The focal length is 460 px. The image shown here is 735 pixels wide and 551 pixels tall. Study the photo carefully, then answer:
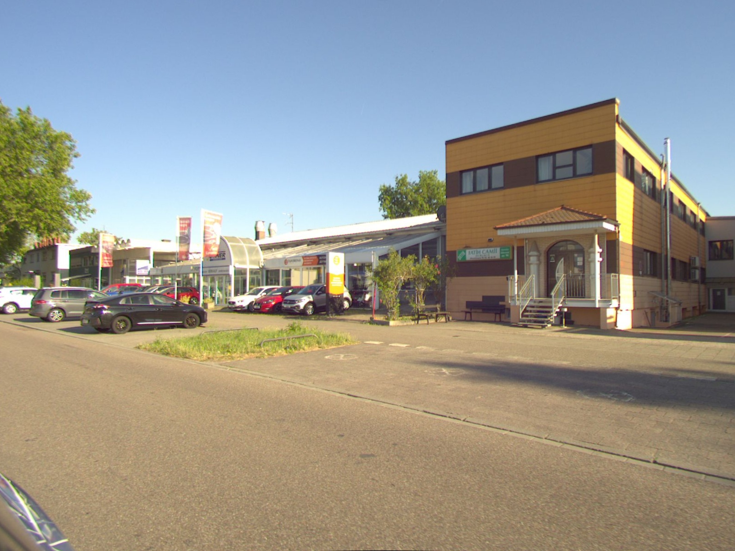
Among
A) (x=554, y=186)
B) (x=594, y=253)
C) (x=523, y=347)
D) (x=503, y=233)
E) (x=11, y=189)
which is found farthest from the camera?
(x=11, y=189)

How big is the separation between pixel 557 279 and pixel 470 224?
16.2 feet

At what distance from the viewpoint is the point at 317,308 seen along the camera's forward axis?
84.2ft

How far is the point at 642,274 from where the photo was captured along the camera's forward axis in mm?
20883

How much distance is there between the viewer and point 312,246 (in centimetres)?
3374

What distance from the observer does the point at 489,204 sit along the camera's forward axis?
21680 millimetres

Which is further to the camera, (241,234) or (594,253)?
(241,234)

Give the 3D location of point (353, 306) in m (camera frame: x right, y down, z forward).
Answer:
(-0.75, 1.67, 25.98)

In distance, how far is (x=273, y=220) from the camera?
55085 mm

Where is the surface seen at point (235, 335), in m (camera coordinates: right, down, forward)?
(-3.60, 1.59, 12.70)

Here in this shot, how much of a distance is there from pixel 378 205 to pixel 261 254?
141ft

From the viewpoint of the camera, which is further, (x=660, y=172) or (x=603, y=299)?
(x=660, y=172)

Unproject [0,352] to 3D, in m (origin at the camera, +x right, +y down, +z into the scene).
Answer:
(-8.04, 1.64, 10.39)

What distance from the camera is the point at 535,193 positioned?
20.1 m

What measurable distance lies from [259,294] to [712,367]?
21.6 m

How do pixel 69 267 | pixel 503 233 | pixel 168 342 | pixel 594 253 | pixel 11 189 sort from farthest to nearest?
pixel 69 267 > pixel 11 189 > pixel 503 233 > pixel 594 253 > pixel 168 342

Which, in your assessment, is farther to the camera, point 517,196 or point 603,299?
point 517,196

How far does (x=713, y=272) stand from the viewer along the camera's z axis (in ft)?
124

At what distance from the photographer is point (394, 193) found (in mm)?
75153

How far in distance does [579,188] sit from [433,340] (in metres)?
11.2

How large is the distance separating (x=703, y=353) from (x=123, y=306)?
17539 mm

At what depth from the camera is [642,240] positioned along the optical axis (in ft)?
68.6

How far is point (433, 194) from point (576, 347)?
62954 millimetres
